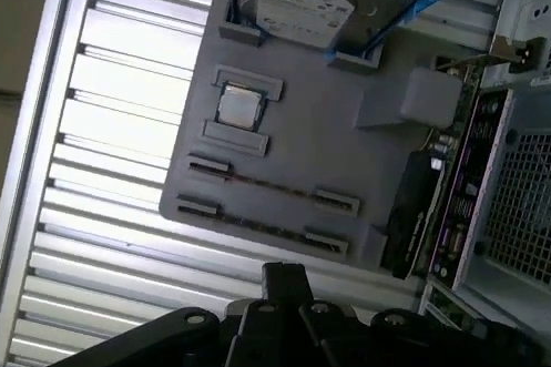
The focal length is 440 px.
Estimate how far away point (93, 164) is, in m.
0.376
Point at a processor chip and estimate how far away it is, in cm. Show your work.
Position in the image: (241, 105)
Edges: (218, 101), (260, 112)
Apparent size = √((260 - 218)² + (112 - 101)²) = 43 px
True size ≈ 3.5 cm
Depth = focal length · true size / apparent size = 440 · 3.5 / 43 = 35.8 cm
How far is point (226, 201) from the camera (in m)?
0.369
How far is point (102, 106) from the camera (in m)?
0.375
